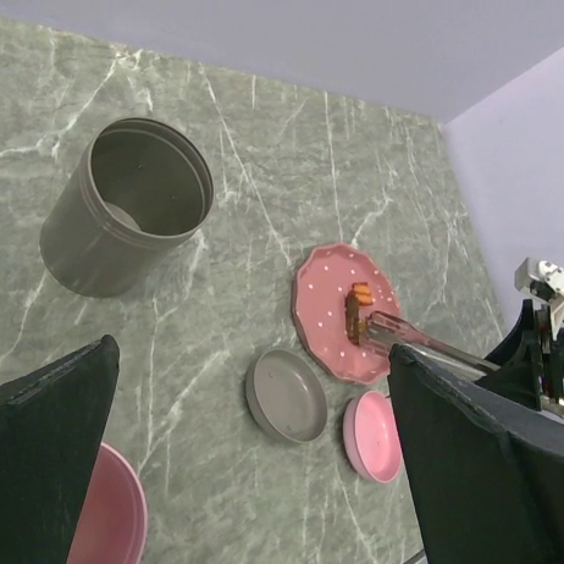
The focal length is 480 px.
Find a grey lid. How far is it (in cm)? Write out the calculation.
Position in the image: (287, 394)
Endpoints: (263, 352), (307, 441)
Span in pixels = √((307 − 263)² + (441 − 352)²) = 99 px
Actual span ≈ 11.8 cm
Distance from the camera = focal length × actual span ÷ span in pixels = 480 × 11.8 ÷ 99 = 57.2 cm
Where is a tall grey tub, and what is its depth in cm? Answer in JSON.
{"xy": [130, 202], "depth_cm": 48.9}
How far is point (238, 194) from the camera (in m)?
0.62
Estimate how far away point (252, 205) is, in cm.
62.7
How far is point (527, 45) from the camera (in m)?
0.83
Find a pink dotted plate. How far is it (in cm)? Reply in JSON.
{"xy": [324, 299], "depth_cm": 64.2}
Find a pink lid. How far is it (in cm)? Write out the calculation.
Position in the image: (375, 436)
Endpoints: (360, 395), (380, 482)
Span in pixels = √((380 − 360)² + (482 − 395)²) = 89 px
Actual span ≈ 11.1 cm
Distance from the camera = focal length × actual span ÷ span in pixels = 480 × 11.1 ÷ 89 = 59.9 cm
